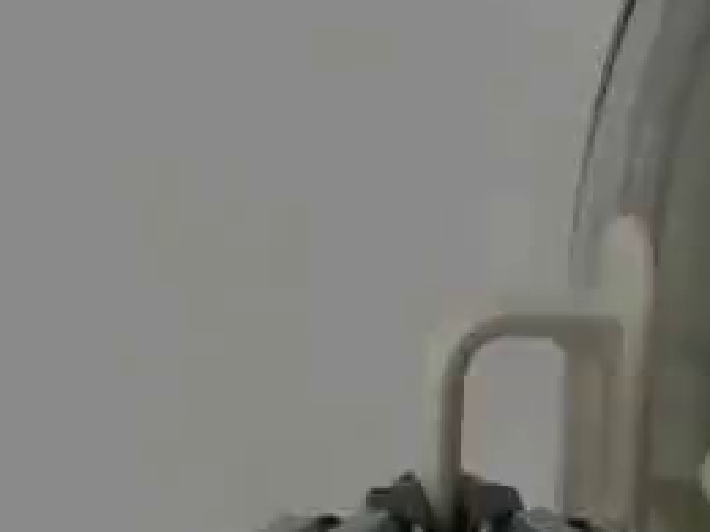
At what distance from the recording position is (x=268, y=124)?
0.504 meters

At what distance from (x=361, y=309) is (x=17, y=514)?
0.760ft

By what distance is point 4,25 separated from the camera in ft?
1.644

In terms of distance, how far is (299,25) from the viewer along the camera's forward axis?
1.637 feet

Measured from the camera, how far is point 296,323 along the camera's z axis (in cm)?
51.4

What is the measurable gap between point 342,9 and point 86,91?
0.149m

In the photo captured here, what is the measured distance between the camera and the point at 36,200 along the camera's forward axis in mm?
510

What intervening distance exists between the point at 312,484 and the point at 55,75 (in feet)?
0.892

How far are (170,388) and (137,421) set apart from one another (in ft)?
0.088

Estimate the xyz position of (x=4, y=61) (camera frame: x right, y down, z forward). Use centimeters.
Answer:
(-19.2, -11.3, 50.3)

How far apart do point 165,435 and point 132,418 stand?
21 millimetres

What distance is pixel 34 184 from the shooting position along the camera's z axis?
509 mm

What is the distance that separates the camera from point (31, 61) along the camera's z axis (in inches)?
19.79

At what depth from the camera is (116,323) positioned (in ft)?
1.692

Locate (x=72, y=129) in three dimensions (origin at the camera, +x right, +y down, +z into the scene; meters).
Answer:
(-0.156, -0.076, 0.506)

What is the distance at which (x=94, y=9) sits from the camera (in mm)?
500

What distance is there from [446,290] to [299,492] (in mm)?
145

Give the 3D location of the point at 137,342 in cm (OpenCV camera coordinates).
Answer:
(-12.2, 4.3, 51.6)
